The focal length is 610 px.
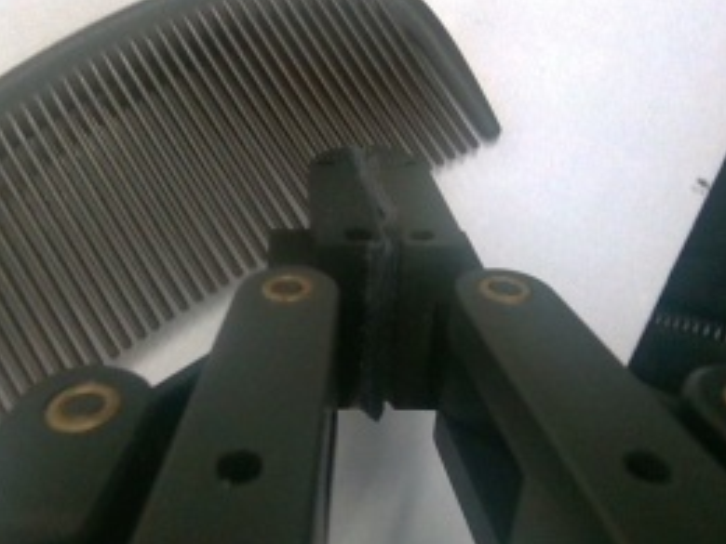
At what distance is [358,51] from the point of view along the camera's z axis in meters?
0.113

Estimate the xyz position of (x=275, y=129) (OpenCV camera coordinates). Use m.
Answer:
(-0.016, -0.026, 0.107)

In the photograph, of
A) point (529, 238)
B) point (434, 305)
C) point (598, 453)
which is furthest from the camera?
point (529, 238)

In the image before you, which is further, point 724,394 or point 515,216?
point 515,216

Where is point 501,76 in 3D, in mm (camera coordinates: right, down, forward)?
(27, -39, 123)

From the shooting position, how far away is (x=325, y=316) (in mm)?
73

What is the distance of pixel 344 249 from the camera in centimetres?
8.2

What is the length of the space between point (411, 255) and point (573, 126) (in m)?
0.060

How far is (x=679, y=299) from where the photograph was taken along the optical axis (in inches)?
4.83

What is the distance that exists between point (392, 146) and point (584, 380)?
6.2 centimetres

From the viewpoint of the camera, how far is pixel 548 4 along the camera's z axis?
0.127 meters

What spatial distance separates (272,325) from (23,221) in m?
0.054

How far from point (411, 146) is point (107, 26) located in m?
0.059

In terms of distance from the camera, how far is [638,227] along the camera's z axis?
122 mm

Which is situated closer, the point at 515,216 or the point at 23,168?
the point at 23,168

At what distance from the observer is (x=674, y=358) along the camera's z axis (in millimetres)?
118

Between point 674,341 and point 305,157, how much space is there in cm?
7.9

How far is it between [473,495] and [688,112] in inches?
3.75

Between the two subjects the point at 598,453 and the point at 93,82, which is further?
the point at 93,82

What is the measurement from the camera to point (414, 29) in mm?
116

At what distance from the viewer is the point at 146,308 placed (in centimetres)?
9.9

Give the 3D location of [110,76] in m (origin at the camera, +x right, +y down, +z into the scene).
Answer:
(-0.044, -0.034, 0.101)

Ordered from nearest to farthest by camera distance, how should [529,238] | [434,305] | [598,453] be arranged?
[598,453], [434,305], [529,238]
